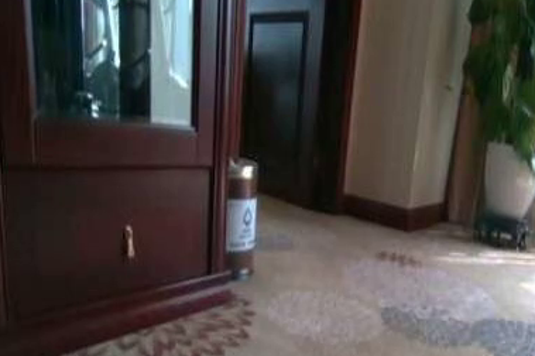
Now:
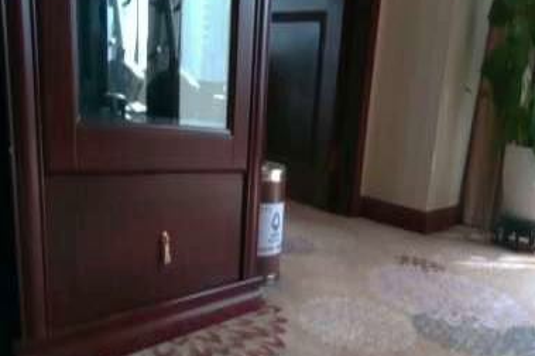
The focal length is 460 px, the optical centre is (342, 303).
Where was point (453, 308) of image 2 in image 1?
[425, 301]
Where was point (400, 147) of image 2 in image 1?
[382, 145]
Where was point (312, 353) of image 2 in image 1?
[275, 344]
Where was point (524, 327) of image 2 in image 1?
[493, 319]
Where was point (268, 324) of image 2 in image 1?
[235, 316]
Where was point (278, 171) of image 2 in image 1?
[250, 168]
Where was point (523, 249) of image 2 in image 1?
[505, 245]
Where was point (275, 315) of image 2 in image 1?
[244, 308]
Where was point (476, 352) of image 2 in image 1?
[441, 343]
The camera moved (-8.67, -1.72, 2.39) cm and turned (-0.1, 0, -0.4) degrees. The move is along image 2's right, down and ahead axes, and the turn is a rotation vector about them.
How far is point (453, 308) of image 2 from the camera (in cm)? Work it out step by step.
Same point in image 1: (425, 301)
Lens distortion: small
Corrected for the turn = (425, 301) rotated by (0.1, 0, 0.4) degrees = (425, 301)
Shift in x = 425 - 453 = -28 px
Pixels from centre = 425 - 342 = 83 px
Depth = (focal length * move right - pixels from centre * move ahead) / shift = (460 * (-8.67) - 83 * 2.39) / (-28) = (-3988.2 - 198.37) / (-28) = -4186.57 / (-28) = 149.5 cm
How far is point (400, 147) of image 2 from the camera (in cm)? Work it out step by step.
Same point in image 1: (382, 145)
Lens distortion: small, but non-square pixels can throw off triangulation
Depth by eye: about 249.5 cm
